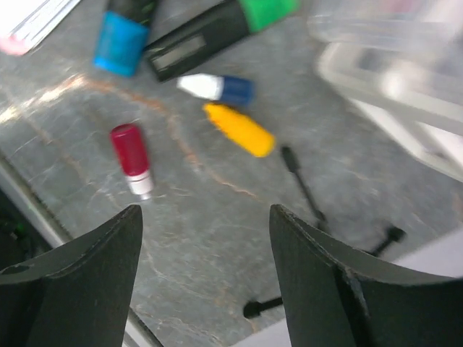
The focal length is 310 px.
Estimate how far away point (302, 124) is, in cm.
26.6
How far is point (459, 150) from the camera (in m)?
0.211
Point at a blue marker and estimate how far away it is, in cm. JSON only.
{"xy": [128, 16], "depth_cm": 18.3}
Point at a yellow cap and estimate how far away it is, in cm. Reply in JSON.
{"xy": [236, 126], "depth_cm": 23.2}
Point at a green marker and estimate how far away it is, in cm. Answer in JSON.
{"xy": [236, 18], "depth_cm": 20.0}
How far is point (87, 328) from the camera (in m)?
0.081
